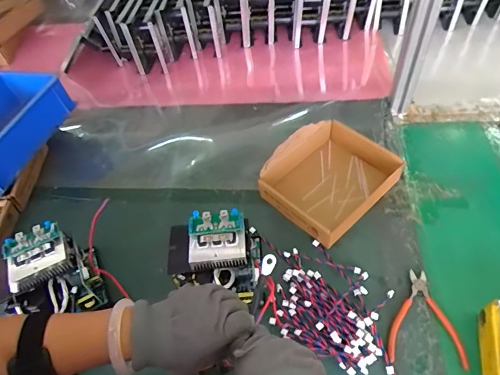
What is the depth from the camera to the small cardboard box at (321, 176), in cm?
71.6
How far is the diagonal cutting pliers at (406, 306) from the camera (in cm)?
58.7
